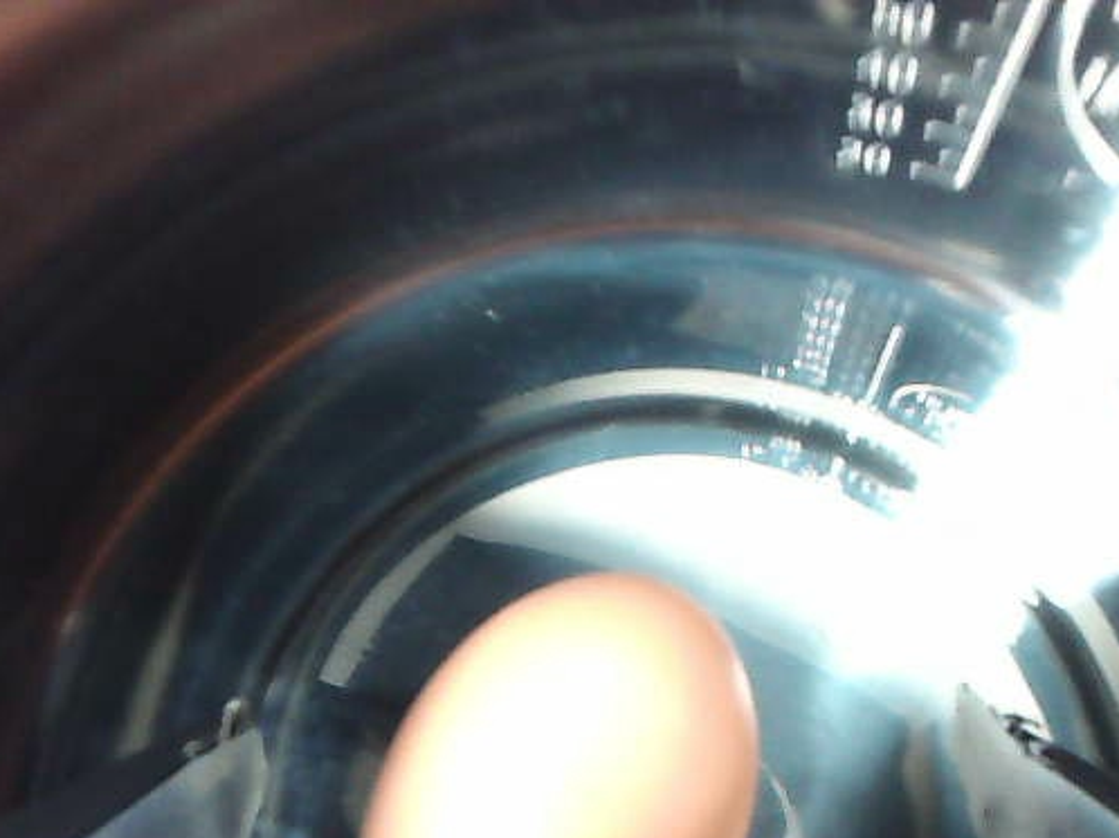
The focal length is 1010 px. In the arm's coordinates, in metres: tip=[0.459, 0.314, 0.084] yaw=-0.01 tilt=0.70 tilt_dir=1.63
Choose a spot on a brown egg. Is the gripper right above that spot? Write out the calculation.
Brown egg: pixel (551, 836)
Spot straight below the gripper: (617, 731)
Gap right in the picture ≈ -0.005 m
Gap up in the picture ≈ -0.014 m
Picture right, in the arm's axes = (cos(yaw), sin(yaw)) = (cos(-0.01), sin(-0.01)) = (1.000, -0.010)
Picture up, in the arm's axes = (-sin(yaw), cos(yaw)) = (0.010, 1.000)
Move = gap right · picture right + gap up · picture up = -0.005 · (1.000, -0.010) + (-0.014) · (0.010, 1.000) = (-0.005, -0.014) m
New position = tip + move = (0.459, 0.314) + (-0.005, -0.014) = (0.454, 0.300) m
Length of the move = √((-0.005)² + (-0.014)²) = 0.015 m
Lined up (within 0.02 m)? 0.015 < 0.02, so yes
